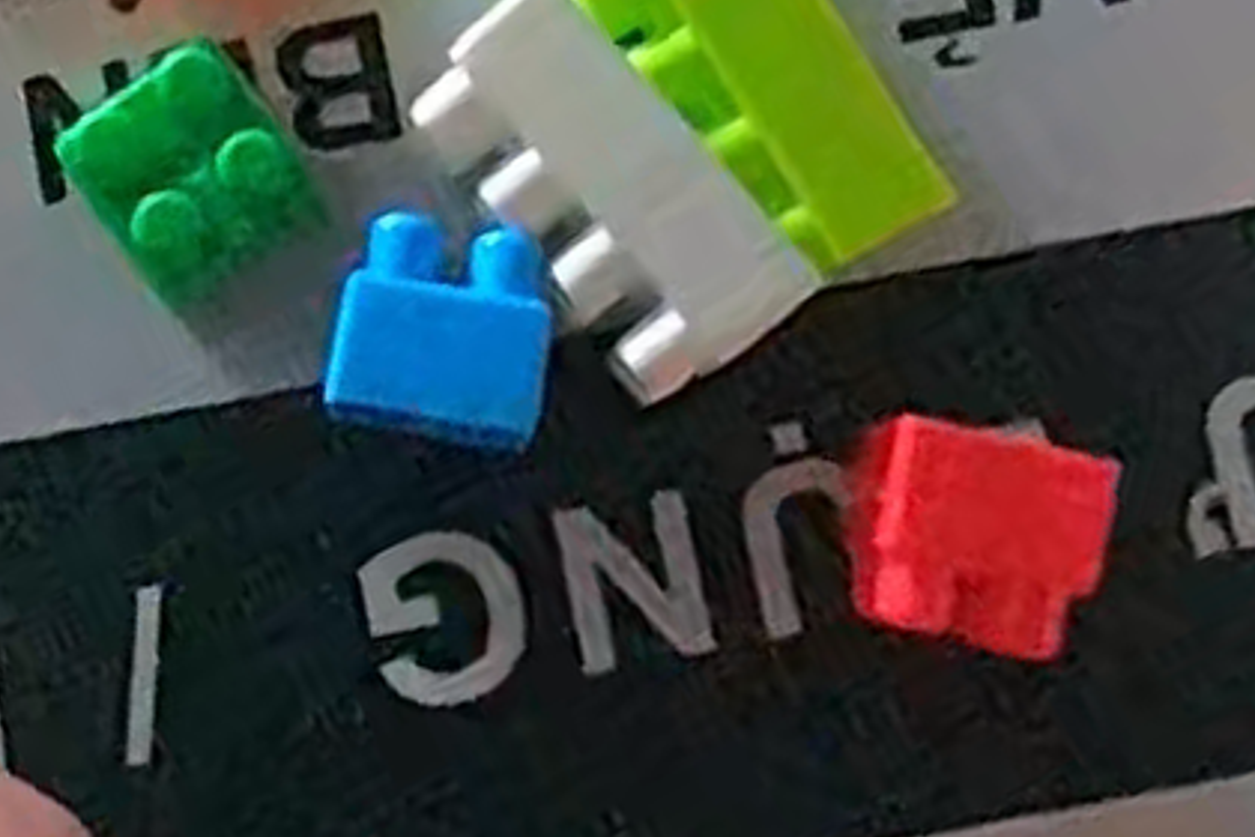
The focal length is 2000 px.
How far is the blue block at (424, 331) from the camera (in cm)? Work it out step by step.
Endpoints: (503, 225), (459, 446)
Real size ≈ 2.2 cm
Apparent size = √((503 − 459)² + (446 − 225)²) = 225 px
Depth = focal length × real size ÷ apparent size = 2000 × 2.2 ÷ 225 = 19.6 cm
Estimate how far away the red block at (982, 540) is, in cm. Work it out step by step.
Endpoints: (847, 502), (1107, 558)
Real size ≈ 2.5 cm
Apparent size = √((1107 − 847)² + (558 − 502)²) = 266 px
Depth = focal length × real size ÷ apparent size = 2000 × 2.5 ÷ 266 = 18.8 cm
